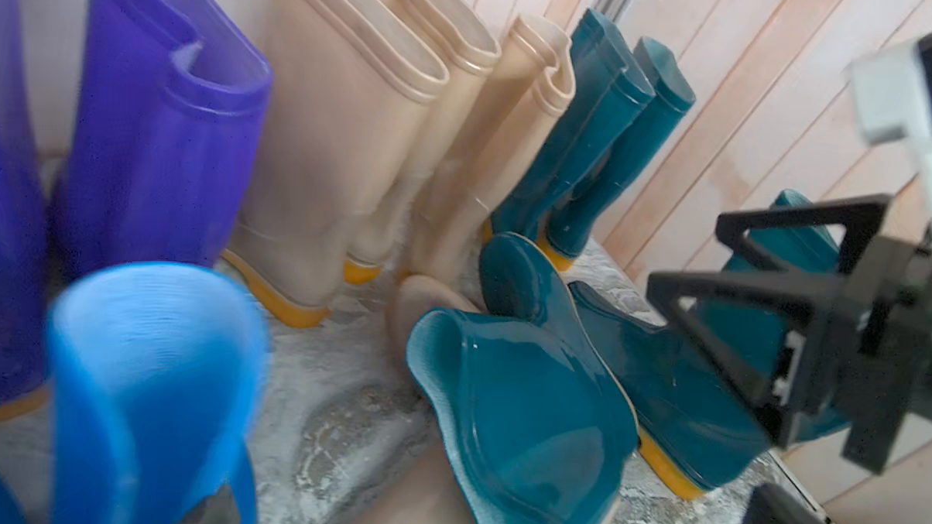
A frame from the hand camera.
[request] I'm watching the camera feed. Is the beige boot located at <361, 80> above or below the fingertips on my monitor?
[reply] In the picture, the beige boot located at <361, 80> is above the fingertips.
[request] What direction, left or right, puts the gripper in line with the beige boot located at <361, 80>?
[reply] Left, that's it.
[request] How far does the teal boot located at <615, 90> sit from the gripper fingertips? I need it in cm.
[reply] 43.8 centimeters from the fingertips.
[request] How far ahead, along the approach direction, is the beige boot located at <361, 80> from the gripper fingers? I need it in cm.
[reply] It's 26.5 centimeters.
